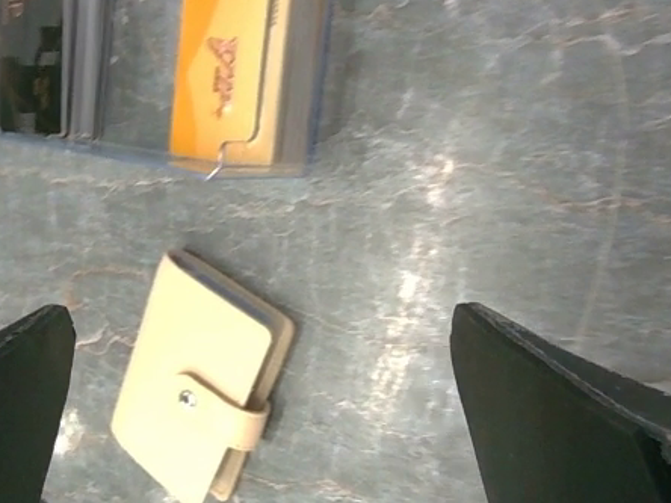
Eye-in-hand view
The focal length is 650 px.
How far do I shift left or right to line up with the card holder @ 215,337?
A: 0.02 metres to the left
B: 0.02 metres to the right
A
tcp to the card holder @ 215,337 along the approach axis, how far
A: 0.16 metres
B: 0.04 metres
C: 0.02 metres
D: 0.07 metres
D
